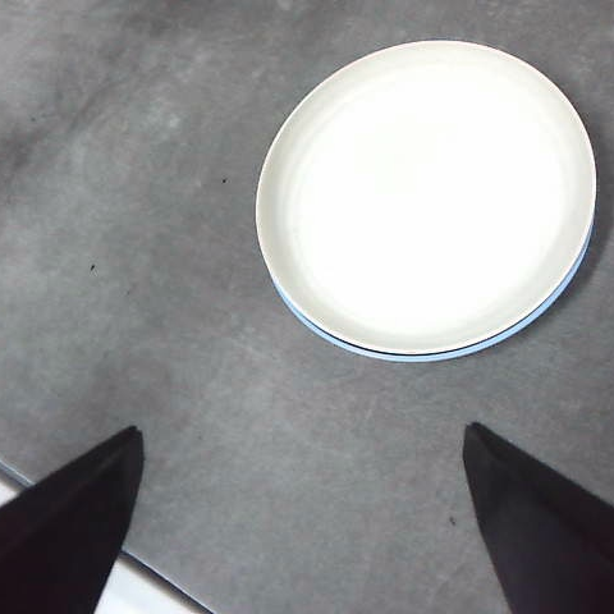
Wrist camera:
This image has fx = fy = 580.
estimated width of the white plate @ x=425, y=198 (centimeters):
21
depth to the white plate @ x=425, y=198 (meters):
0.38
